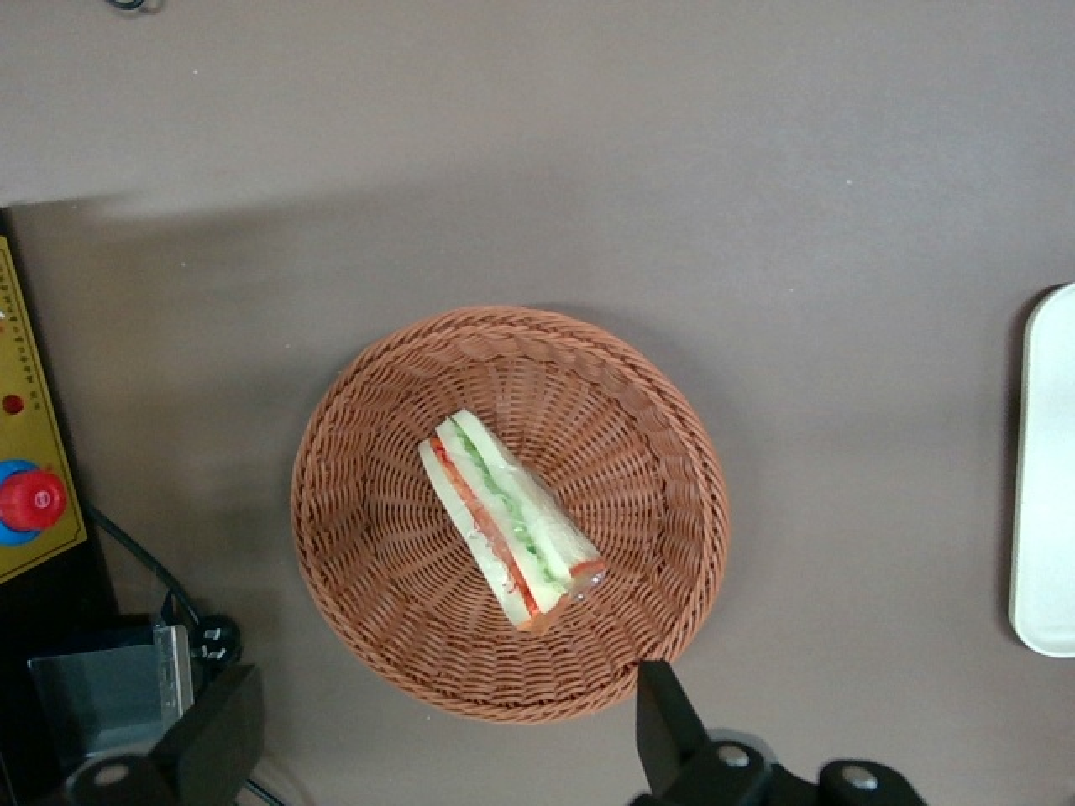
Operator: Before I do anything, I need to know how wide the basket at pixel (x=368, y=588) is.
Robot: approx. 0.291 m
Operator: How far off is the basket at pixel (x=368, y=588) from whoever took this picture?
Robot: approx. 0.478 m
